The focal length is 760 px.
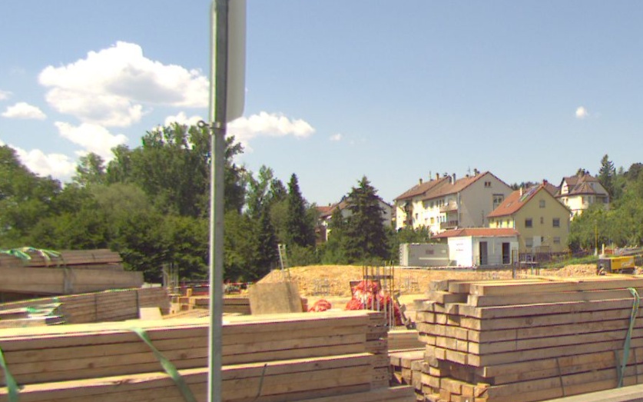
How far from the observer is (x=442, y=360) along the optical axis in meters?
8.10

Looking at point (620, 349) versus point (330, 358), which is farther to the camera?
point (620, 349)

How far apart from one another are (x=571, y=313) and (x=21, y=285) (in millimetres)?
9365

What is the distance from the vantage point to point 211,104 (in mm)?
3060

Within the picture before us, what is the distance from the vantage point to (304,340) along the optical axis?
6.34m

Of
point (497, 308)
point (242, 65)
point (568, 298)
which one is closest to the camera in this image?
point (242, 65)

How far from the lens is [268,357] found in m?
6.24

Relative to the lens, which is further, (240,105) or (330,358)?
(330,358)

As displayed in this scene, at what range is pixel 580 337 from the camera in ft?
26.3

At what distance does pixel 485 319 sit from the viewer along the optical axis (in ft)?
24.4

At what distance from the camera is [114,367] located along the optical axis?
5.82 m

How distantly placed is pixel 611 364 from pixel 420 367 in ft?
7.26

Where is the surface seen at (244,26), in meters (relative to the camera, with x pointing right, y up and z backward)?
(-0.26, 0.60, -2.90)

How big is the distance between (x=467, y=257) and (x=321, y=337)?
67.0 m

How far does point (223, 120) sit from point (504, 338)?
5.21 meters

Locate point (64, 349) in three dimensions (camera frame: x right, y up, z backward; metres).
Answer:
(-1.72, -0.99, -5.68)

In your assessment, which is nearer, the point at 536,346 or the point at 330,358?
the point at 330,358

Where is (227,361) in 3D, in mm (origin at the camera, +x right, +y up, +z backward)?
(-694, -1197, -6097)

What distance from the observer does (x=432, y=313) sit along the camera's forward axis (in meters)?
8.24

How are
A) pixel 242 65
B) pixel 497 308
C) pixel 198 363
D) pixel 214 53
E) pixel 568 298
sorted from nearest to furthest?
pixel 242 65 < pixel 214 53 < pixel 198 363 < pixel 497 308 < pixel 568 298

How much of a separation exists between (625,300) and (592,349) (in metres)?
0.71

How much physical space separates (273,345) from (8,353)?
5.92 ft

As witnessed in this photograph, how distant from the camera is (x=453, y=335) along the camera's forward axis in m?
7.92
